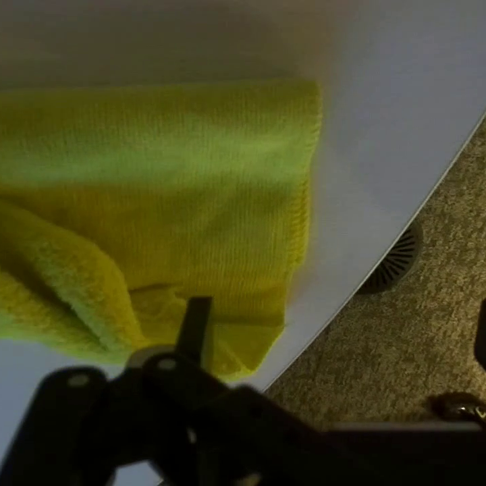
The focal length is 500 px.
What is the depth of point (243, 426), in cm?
8.7
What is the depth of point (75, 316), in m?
0.20
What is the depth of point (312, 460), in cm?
7.8
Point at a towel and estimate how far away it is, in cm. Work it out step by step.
Position in the image: (36, 214)
Edge pixels: (69, 89), (69, 354)
Size in the image = 354 - 89 = 265 px
Physical size: about 10.4 cm
Distance = focal length * physical size / size in the image = 500 * 10.4 / 265 = 19.6 cm
